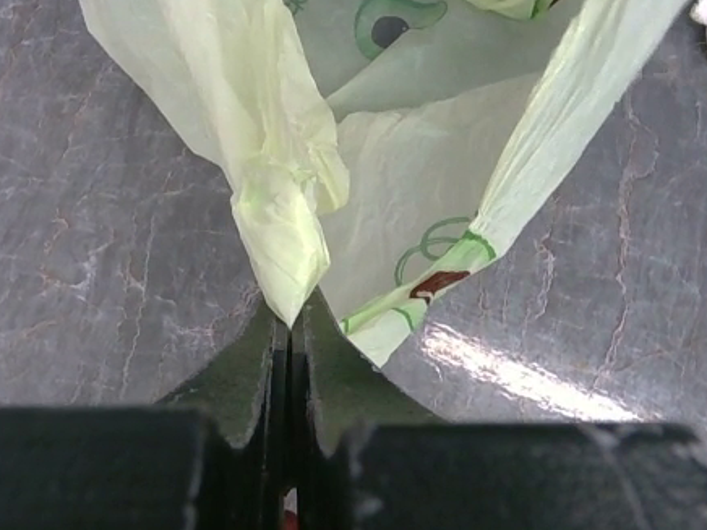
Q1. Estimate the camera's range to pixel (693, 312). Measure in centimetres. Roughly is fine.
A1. 34 cm

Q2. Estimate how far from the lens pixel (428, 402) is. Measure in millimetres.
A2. 325 mm

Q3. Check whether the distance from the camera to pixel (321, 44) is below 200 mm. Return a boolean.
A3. false

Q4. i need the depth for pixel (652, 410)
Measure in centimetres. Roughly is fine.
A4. 33 cm

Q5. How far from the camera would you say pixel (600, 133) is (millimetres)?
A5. 358 mm

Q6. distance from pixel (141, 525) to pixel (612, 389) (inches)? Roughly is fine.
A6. 13 in

